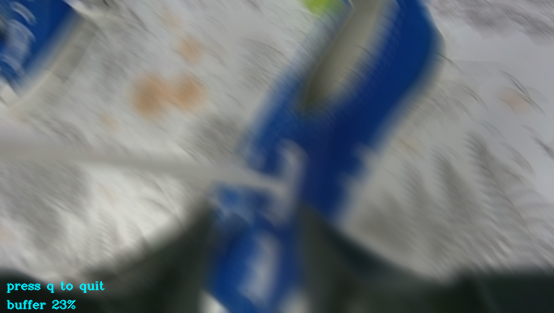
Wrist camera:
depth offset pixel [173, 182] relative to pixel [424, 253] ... 7.8cm.
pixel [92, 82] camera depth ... 34.5cm.
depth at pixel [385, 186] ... 22.3cm.
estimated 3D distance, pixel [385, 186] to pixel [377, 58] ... 8.5cm.
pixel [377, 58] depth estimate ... 17.0cm.
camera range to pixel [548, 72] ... 20.0cm.
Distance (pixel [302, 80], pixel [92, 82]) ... 25.4cm.
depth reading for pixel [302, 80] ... 18.6cm.
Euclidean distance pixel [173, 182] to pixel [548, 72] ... 25.3cm.
